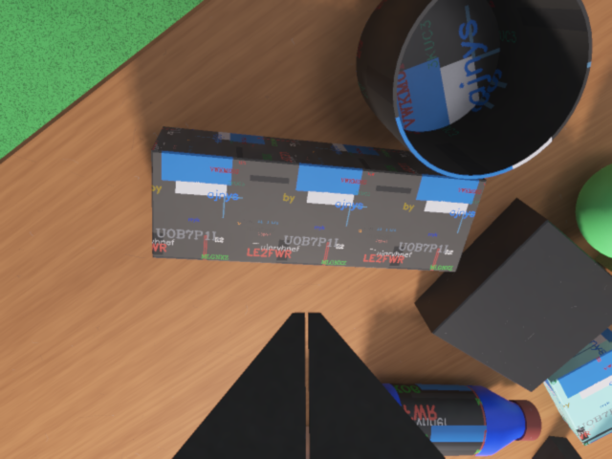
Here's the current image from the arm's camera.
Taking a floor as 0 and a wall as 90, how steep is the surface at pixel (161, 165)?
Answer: 0 deg
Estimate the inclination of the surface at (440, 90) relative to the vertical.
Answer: 90 deg
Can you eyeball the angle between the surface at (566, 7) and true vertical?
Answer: 1 deg
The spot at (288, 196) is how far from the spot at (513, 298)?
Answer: 6.5 inches
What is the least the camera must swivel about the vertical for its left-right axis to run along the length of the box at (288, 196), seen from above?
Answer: 8 deg
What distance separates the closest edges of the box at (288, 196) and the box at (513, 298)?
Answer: 1.1 inches
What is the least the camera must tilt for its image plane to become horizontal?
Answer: 29 deg
